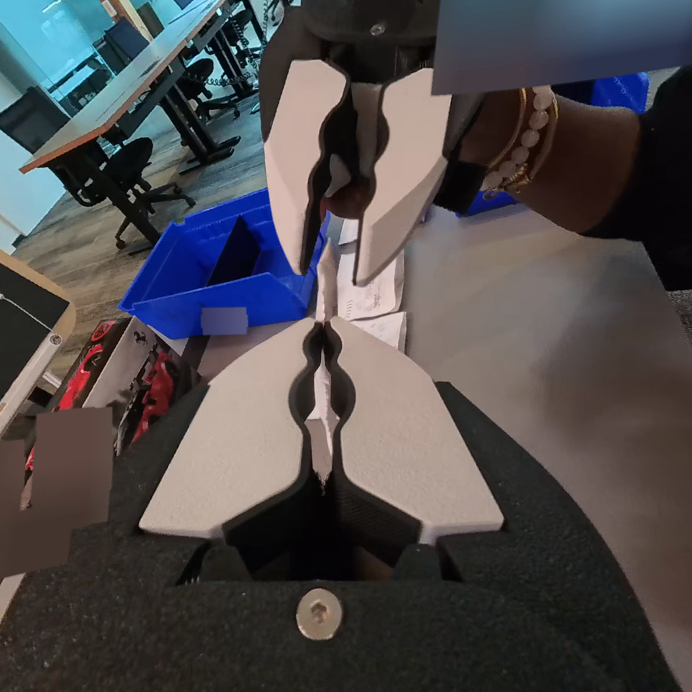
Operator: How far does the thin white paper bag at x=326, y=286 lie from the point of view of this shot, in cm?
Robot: The thin white paper bag at x=326, y=286 is at a depth of 40.2 cm.
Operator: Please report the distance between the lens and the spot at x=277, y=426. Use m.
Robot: The distance from the camera to the spot at x=277, y=426 is 0.083 m.
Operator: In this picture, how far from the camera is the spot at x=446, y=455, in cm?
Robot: The range from the camera to the spot at x=446, y=455 is 7.8 cm.
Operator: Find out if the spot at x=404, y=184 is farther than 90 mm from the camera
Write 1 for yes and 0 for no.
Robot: 1
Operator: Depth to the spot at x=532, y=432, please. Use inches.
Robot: The depth of the spot at x=532, y=432 is 13.6 in.
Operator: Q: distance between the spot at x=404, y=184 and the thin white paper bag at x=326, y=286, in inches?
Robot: The real-world distance between the spot at x=404, y=184 and the thin white paper bag at x=326, y=286 is approximately 10.4 in.
